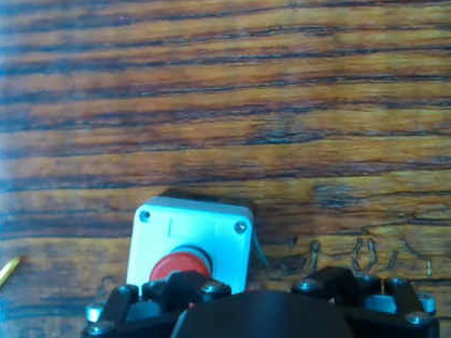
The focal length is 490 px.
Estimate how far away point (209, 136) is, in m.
0.361
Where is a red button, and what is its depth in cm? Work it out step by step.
Position in the image: (180, 261)
Opposite edges: (154, 266), (203, 262)
Apparent size = sqrt((203 - 154)**2 + (266 - 262)**2) = 49 px
Actual size ~ 2.2 cm
Depth = focal length * actual size / apparent size = 490 * 2.2 / 49 = 22.0 cm
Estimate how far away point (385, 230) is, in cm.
36.4
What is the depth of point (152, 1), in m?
0.357
